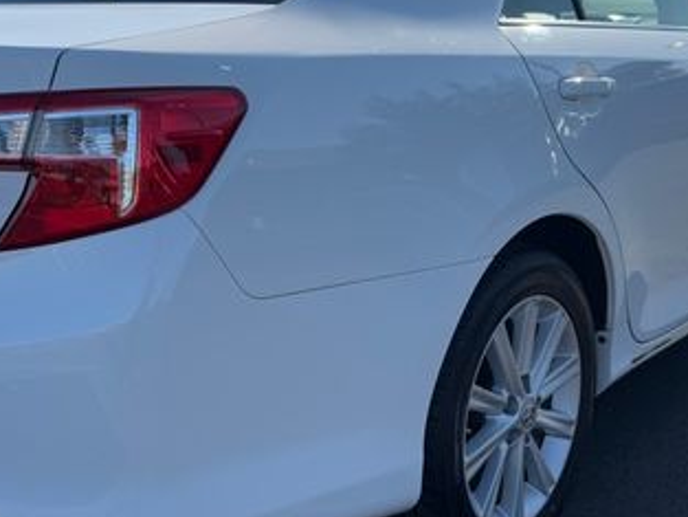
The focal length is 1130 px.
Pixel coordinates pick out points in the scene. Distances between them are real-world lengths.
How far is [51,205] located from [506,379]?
128 centimetres

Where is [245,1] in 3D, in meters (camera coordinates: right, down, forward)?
(-0.20, -0.53, 2.30)

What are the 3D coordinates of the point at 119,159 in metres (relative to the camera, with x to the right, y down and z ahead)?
(-0.37, -0.17, 1.87)

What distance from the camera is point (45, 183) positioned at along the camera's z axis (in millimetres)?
1887

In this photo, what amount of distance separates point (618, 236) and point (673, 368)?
55.7 inches

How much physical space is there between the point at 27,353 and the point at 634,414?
2447 mm

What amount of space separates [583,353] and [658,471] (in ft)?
2.04

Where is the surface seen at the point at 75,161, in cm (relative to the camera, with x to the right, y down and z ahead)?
(-45, -16, 188)

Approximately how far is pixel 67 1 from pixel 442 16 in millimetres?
881

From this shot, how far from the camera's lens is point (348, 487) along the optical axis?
222 centimetres

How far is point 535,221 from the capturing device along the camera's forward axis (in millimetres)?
2607

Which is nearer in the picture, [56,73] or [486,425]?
[56,73]

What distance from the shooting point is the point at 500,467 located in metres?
2.77

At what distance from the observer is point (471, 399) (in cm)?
264

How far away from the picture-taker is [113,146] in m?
1.88

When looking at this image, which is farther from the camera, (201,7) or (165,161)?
(201,7)

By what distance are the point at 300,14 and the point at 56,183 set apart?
2.09 feet

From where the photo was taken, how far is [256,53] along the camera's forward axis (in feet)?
6.62

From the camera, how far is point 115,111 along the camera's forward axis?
1.89 m

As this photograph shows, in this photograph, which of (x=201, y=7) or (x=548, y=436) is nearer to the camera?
(x=201, y=7)

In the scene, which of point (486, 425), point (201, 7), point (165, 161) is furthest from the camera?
point (486, 425)

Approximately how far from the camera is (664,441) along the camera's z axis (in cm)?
359

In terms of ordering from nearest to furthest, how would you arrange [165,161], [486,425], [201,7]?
[165,161], [201,7], [486,425]
